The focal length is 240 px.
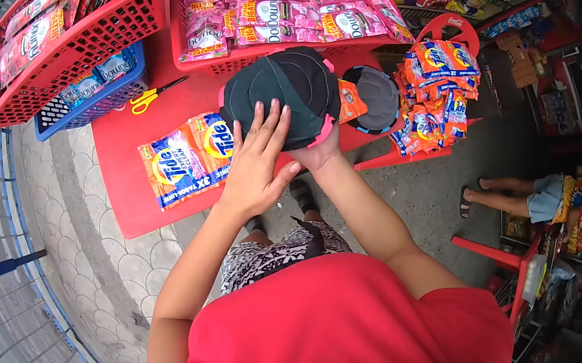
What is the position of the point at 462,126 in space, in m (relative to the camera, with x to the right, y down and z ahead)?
(0.631, -0.196, 0.671)

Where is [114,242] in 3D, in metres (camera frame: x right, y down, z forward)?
(-1.032, 0.367, 1.056)

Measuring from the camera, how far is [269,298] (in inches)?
7.25

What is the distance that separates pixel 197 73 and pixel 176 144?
0.586ft

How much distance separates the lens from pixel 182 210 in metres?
0.450

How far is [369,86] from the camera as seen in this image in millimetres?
514

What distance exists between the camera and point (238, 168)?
0.279 m

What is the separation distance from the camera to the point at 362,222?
0.314 metres

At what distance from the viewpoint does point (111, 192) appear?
1.383 ft

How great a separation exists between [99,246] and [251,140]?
1.430 meters

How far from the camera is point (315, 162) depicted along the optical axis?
1.015 ft

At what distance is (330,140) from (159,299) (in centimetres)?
31.5

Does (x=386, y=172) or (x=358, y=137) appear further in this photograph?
(x=386, y=172)

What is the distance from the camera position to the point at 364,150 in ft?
4.262

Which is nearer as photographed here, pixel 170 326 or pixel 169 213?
pixel 170 326

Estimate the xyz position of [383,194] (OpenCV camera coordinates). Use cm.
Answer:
(54.9, 7.7, 130.5)

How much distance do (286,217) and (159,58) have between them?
0.969 meters

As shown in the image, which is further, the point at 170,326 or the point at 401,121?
the point at 401,121

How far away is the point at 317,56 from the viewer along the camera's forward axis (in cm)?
30.5

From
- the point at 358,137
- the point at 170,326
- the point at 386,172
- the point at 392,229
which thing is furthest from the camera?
the point at 386,172

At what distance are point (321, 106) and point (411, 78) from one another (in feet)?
2.027

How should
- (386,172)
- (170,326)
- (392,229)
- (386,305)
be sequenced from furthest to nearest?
(386,172) > (392,229) > (170,326) > (386,305)

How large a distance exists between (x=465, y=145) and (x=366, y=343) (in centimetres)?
187.2
